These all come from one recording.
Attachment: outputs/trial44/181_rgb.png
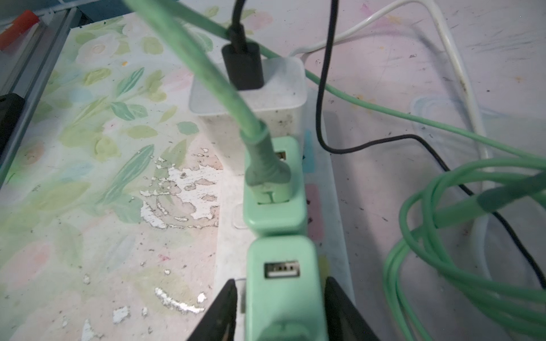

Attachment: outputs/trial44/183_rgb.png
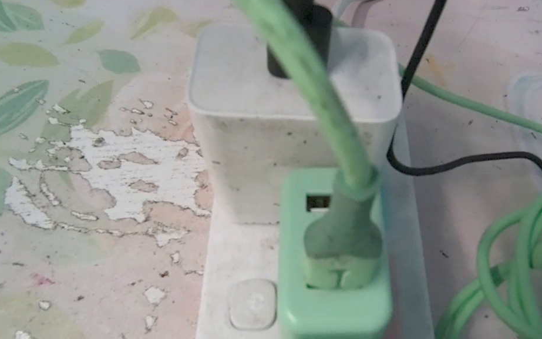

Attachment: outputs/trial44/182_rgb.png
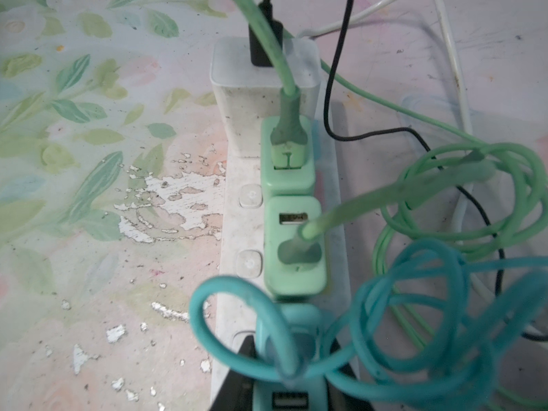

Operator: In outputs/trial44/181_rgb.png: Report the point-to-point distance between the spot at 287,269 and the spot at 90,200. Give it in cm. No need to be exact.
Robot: 21
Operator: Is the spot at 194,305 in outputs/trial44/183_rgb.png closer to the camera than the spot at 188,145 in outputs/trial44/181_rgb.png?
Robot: yes
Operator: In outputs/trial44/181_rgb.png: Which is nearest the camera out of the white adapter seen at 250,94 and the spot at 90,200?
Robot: white adapter seen at 250,94
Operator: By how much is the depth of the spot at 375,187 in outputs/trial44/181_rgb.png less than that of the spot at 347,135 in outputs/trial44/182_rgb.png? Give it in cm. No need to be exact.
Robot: 5
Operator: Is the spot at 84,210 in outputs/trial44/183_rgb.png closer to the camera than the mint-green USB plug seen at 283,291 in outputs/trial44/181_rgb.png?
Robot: no
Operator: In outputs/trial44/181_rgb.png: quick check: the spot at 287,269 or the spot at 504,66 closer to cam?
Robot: spot at 287,269
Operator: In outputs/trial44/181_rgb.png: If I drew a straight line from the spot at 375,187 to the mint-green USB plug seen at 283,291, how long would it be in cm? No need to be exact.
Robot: 12
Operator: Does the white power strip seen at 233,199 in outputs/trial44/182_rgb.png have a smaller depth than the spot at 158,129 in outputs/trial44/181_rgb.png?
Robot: yes
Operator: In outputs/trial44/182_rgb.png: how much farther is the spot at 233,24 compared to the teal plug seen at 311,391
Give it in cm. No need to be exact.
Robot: 20
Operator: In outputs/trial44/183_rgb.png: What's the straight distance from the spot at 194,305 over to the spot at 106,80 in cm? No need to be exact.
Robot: 13
